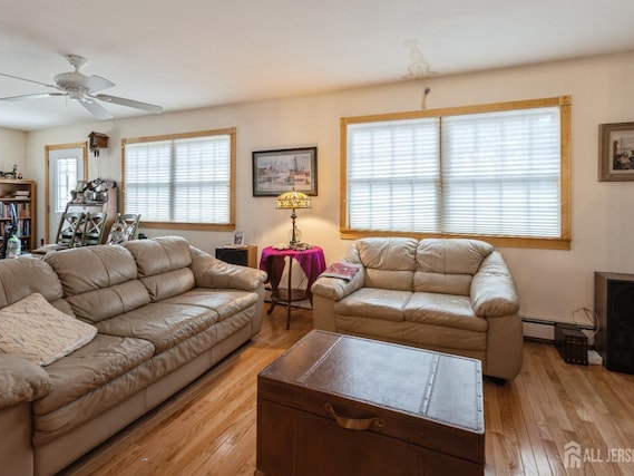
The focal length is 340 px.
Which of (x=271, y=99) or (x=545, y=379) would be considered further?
(x=271, y=99)

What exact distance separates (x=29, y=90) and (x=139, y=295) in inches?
125

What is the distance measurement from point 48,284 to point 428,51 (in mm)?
3285

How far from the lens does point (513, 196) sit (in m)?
3.21

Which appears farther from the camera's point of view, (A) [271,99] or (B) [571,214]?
(A) [271,99]

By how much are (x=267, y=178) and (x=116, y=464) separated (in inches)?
125

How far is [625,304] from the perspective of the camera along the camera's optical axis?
2470 millimetres

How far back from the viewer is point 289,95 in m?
4.04

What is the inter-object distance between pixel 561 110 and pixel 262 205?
10.6 ft

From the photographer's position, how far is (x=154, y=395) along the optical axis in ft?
6.63

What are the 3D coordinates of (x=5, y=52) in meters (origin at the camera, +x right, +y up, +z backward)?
(-2.65, 1.57, -2.99)

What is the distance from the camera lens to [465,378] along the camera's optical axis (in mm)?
1508

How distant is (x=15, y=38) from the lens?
8.99 feet

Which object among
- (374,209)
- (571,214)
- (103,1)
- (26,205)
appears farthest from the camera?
(26,205)

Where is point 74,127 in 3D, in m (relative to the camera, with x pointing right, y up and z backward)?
(-3.89, 1.77, -5.61)

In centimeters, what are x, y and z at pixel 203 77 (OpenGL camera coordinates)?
(-116, 164, -355)

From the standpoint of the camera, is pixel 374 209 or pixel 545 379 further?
pixel 374 209

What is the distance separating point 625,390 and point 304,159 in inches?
135

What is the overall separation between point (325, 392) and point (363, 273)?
6.55 feet

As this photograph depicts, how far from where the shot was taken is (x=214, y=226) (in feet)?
15.2

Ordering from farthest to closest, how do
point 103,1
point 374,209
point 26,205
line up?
1. point 26,205
2. point 374,209
3. point 103,1

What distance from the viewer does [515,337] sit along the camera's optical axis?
2.28 metres

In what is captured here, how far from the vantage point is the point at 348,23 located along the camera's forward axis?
2.48 m
